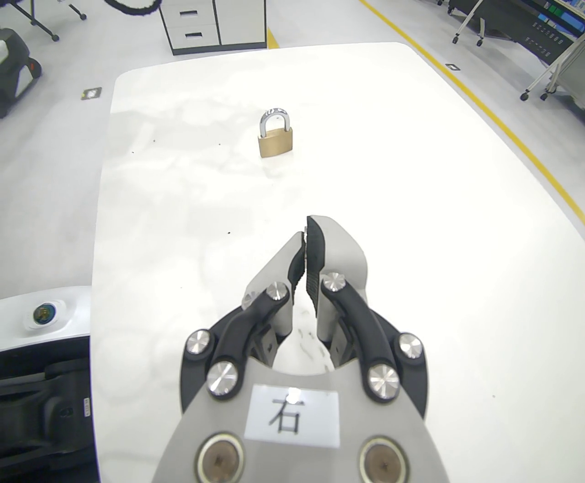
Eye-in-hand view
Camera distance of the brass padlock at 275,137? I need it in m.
approximately 0.271 m
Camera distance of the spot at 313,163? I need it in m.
approximately 0.290 m
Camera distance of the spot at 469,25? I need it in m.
approximately 2.382 m
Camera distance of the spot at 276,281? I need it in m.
approximately 0.084 m
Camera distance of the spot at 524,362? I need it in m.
approximately 0.194 m
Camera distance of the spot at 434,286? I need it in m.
approximately 0.224 m
